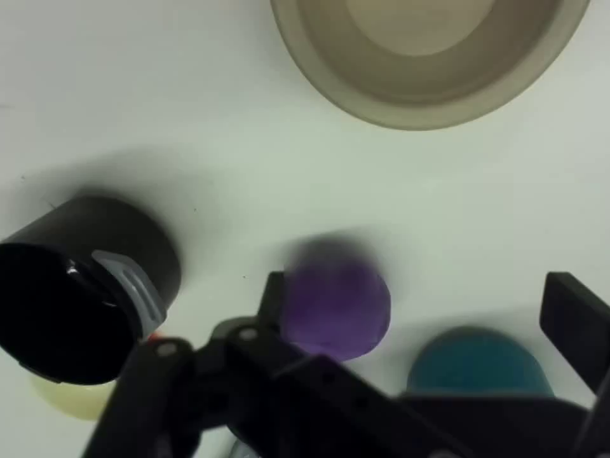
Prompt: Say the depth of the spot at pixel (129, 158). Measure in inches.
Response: 13.0

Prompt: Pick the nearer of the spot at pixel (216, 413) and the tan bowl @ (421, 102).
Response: spot at pixel (216, 413)

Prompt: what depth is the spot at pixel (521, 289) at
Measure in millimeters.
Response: 340

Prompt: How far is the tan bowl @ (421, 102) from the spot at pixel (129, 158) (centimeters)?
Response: 20.3

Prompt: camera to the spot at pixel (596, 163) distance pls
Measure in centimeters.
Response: 29.0

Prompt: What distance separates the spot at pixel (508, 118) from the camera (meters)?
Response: 0.284

